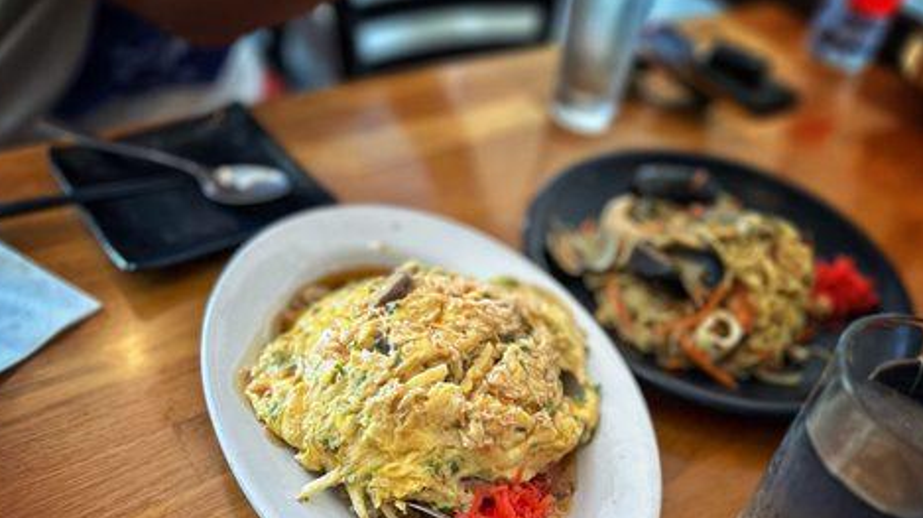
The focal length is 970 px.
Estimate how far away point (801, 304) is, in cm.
65.2
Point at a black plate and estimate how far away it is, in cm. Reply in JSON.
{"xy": [752, 194], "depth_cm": 78.1}
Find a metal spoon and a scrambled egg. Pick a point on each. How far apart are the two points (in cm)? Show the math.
Metal spoon: at (207, 178), depth ~ 63.2 cm
Scrambled egg: at (428, 387), depth ~ 47.5 cm
Difference in the image plane ~ 20.3 cm
Depth difference = 63.2 - 47.5 = 15.7 cm
Straight-line distance = sqrt(difference in the image plane**2 + depth difference**2) = sqrt(20.3**2 + 15.7**2) = 25.7 cm
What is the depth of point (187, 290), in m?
0.594
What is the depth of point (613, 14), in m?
0.774
